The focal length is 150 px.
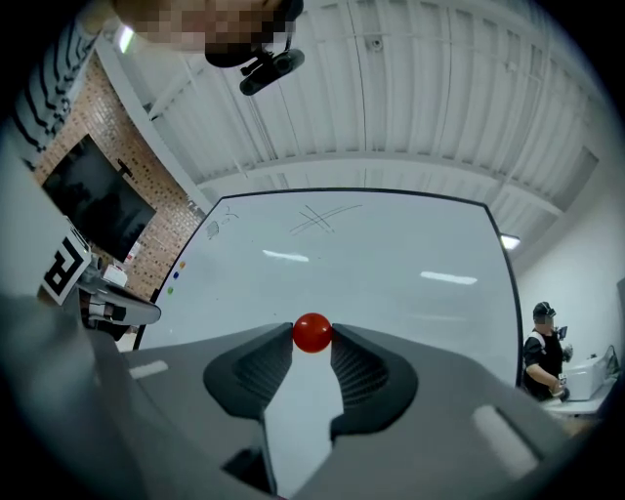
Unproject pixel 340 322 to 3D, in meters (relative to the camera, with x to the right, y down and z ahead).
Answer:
(0.053, 0.146, 0.269)

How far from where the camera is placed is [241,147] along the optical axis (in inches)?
62.71

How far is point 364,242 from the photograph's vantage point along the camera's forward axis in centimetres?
35.9

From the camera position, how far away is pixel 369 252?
341mm

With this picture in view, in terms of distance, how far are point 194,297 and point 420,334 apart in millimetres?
605

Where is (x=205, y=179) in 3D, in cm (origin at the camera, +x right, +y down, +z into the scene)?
(-186.3, -119.7, 208.2)

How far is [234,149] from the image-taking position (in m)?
1.62

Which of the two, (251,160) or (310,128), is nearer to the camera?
(310,128)

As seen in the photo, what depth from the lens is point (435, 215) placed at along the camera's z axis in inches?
13.80

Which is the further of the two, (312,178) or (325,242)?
(312,178)

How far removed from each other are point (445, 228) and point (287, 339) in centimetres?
45.6

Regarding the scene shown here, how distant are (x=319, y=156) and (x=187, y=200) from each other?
7.373 ft

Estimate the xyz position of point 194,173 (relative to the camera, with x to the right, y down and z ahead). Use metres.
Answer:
(-2.098, -1.330, 2.030)

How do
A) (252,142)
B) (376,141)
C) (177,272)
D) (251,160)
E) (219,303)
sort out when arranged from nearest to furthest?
(219,303) < (177,272) < (376,141) < (252,142) < (251,160)

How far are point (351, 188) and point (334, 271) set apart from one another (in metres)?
0.32

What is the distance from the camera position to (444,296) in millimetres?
238

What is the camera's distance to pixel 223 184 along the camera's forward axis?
1.96 metres

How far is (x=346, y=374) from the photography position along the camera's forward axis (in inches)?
3.10

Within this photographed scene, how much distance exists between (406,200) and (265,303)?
1.633 ft

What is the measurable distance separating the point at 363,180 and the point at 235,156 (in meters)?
1.68

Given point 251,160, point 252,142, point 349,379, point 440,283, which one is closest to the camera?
point 349,379

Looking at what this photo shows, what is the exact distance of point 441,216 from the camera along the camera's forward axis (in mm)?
342

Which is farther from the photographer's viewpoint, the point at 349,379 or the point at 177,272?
the point at 177,272
